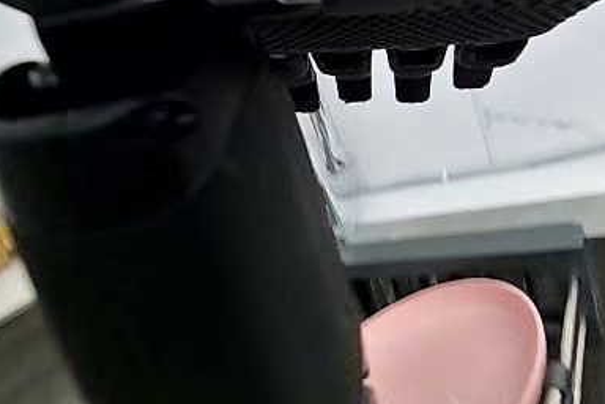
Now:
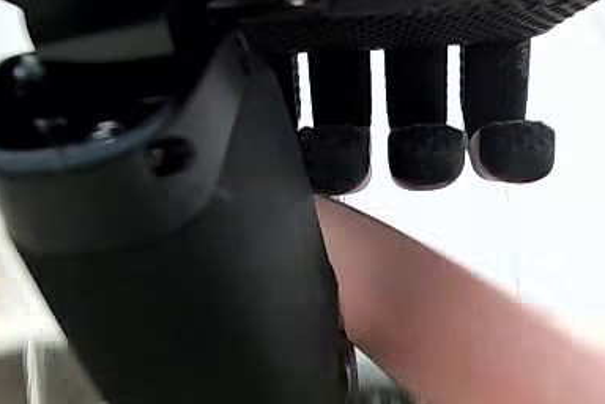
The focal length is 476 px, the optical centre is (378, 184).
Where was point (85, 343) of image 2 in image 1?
on the gripper
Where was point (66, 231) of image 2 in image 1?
on the gripper
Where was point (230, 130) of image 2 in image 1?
on the gripper
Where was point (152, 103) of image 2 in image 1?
on the gripper
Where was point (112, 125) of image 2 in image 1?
on the gripper
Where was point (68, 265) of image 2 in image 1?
on the gripper
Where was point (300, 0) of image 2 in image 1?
on the gripper
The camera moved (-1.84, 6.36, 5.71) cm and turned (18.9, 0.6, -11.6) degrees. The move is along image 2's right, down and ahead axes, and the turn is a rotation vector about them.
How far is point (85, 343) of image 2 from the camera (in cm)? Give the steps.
In image 1: it moves with the camera, so can't triangulate
Depth ≈ 5.5 cm
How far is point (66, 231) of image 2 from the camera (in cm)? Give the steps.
In image 1: it moves with the camera, so can't triangulate
Depth ≈ 4.8 cm
